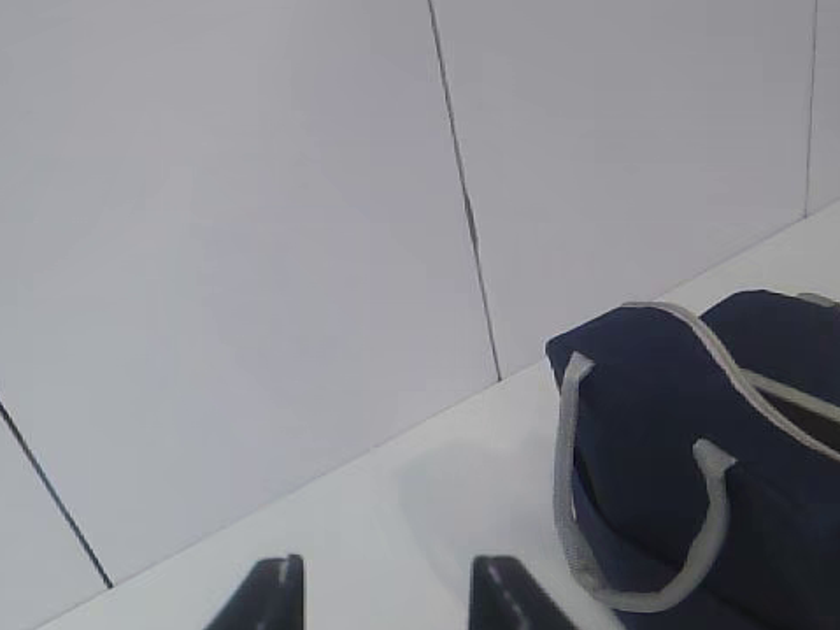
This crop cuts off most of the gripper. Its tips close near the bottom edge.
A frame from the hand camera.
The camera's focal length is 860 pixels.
The separation between the fingertips and the lunch bag at pixel <791, 508> measures 29.2 centimetres.
